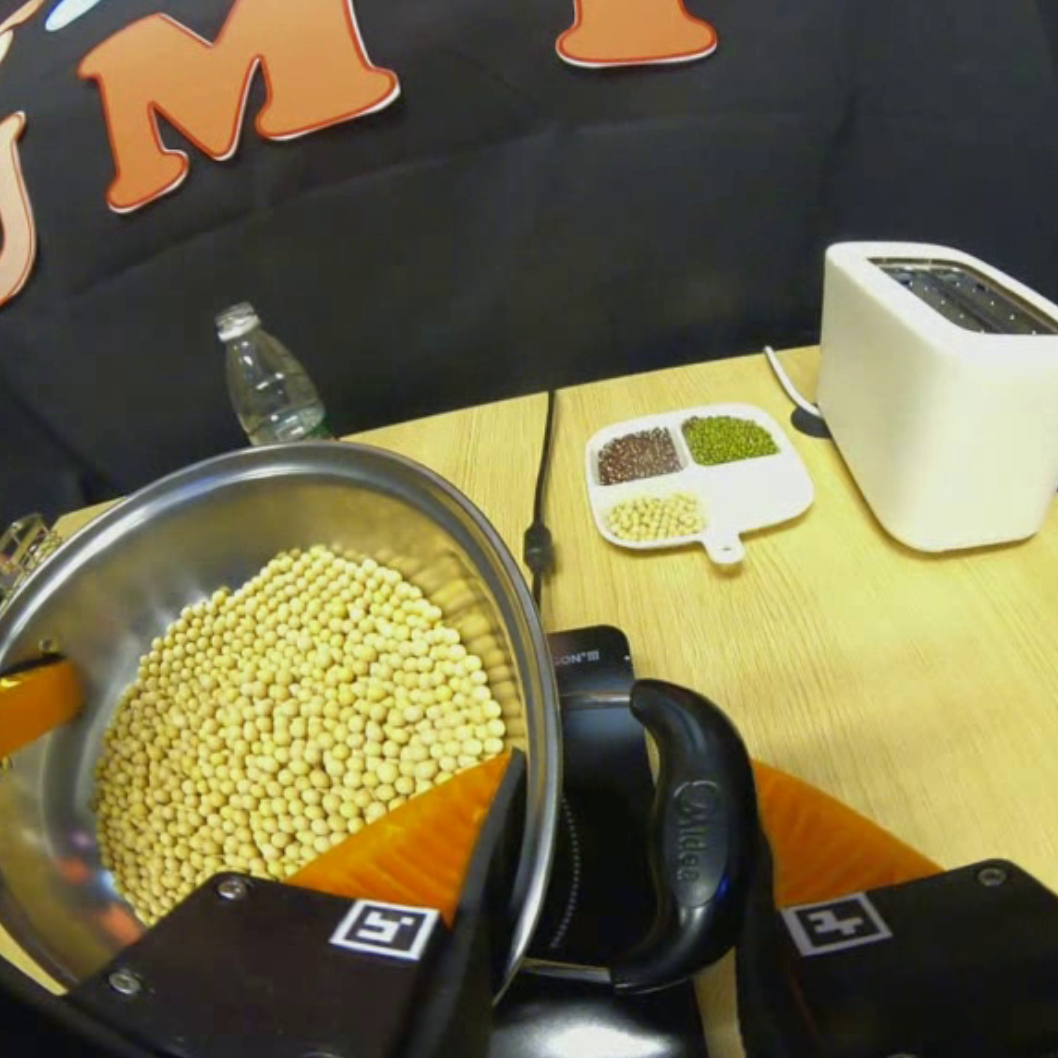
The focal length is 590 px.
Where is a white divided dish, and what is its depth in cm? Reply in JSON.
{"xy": [750, 493], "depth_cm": 38.7}
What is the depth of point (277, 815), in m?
0.149
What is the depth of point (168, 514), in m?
0.209
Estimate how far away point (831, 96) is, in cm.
39.2
